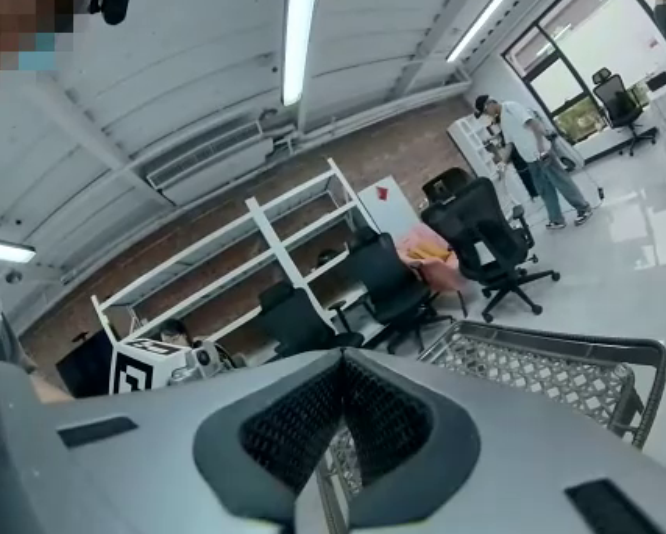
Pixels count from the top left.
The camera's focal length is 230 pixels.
Let me know the depth of pixel <548, 96>. Round it. 8 ft.
Is pixel <216, 110> more than 15 ft from where the picture was taken? Reply YES or NO. NO.
Pixel <396, 163> and pixel <180, 283>: which one is nearer to the camera? Pixel <180, 283>.
Which is the far one, pixel <315, 189> or pixel <186, 261>? Pixel <315, 189>.
How far does the camera sit from pixel <127, 219>? Round it. 8 ft.
Between pixel <548, 96> and pixel <396, 163>, what's the distance? Round it. 10 ft.
